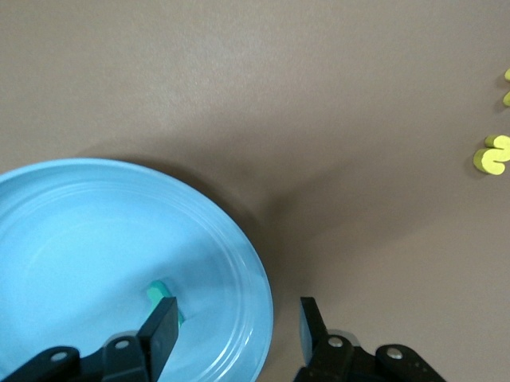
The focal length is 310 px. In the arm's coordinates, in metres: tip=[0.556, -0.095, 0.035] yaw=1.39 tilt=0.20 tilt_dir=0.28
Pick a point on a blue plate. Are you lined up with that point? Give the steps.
Blue plate: pixel (94, 230)
Where the gripper would land: (236, 279)
Error right in the image ≈ -0.084 m
Error up in the image ≈ 0.036 m
Image right, in the arm's axes = (cos(yaw), sin(yaw)) = (cos(1.39), sin(1.39)) = (0.180, 0.984)
Image up, in the arm's axes = (-sin(yaw), cos(yaw)) = (-0.984, 0.180)
Move = error right × image right + error up × image up = -0.084 × (0.180, 0.984) + 0.036 × (-0.984, 0.180) = (-0.051, -0.076) m
Target = tip + move = (0.556, -0.095) + (-0.051, -0.076) = (0.505, -0.171) m
Length of the move = √((-0.051)² + (-0.076)²) = 0.092 m
Lined up (within 0.02 m)? 0.092 ≥ 0.02, so no
